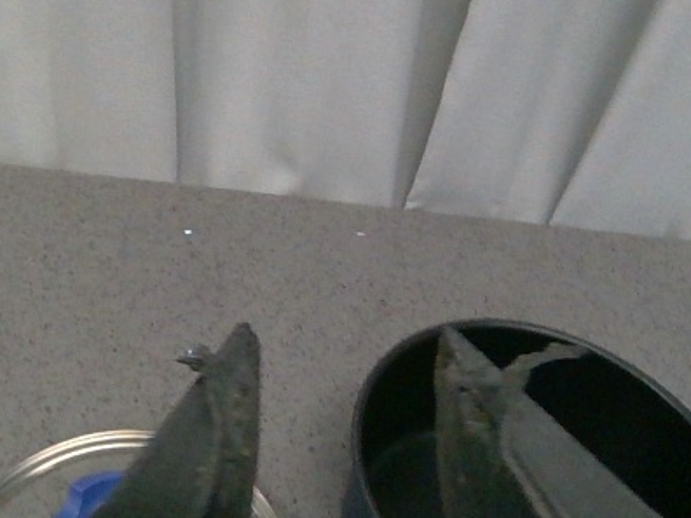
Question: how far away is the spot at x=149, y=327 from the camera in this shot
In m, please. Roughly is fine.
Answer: I'd say 0.45 metres.

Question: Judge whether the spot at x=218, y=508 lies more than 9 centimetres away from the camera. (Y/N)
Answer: N

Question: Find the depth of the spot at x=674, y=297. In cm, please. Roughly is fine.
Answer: 56 centimetres from the camera.

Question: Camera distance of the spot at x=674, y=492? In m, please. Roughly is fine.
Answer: About 0.35 metres from the camera.

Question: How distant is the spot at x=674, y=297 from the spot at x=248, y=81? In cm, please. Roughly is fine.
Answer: ~37 centimetres

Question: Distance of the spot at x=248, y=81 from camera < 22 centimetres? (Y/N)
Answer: N

